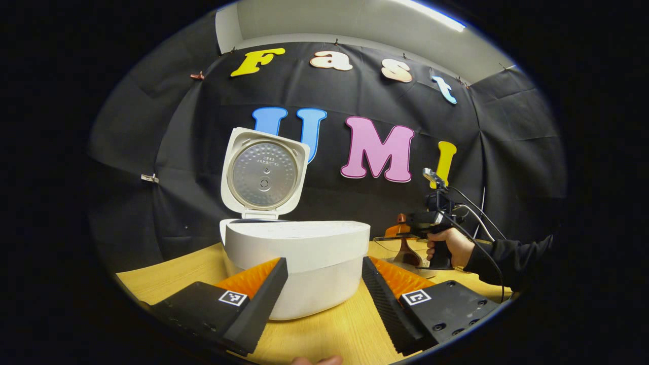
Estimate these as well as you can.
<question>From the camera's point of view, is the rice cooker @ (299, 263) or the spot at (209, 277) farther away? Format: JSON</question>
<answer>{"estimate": "spot at (209, 277)"}</answer>
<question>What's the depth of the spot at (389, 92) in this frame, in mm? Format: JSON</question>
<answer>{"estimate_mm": 643}</answer>
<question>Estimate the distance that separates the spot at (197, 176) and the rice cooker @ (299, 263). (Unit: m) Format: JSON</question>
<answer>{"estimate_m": 0.747}</answer>
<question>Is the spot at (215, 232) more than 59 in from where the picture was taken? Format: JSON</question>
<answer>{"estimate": false}</answer>
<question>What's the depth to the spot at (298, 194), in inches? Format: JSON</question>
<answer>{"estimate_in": 18.9}</answer>
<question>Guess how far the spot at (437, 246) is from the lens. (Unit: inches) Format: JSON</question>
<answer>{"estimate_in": 10.6}</answer>
